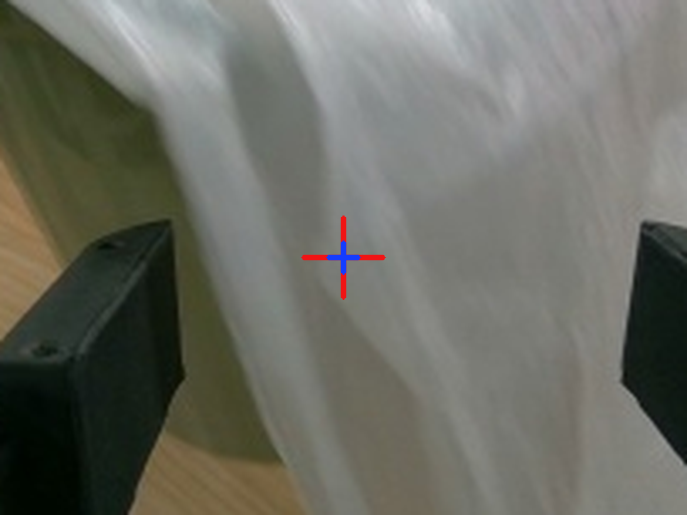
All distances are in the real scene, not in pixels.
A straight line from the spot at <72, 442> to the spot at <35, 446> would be 0.003 m long.
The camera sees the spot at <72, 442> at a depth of 0.068 m.
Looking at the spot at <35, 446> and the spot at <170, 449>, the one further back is the spot at <170, 449>.
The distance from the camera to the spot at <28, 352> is 0.068 m.
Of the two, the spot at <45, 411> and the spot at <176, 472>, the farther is the spot at <176, 472>.
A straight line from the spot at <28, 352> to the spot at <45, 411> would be 0.006 m long.
